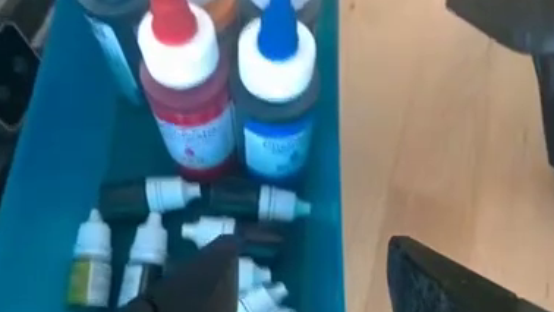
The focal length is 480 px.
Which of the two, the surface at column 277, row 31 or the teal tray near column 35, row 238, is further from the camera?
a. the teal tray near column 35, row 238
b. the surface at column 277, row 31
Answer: a. the teal tray near column 35, row 238
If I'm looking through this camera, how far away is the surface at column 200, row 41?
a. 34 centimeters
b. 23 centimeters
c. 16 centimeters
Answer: c. 16 centimeters
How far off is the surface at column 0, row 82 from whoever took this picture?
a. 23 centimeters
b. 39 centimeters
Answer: a. 23 centimeters
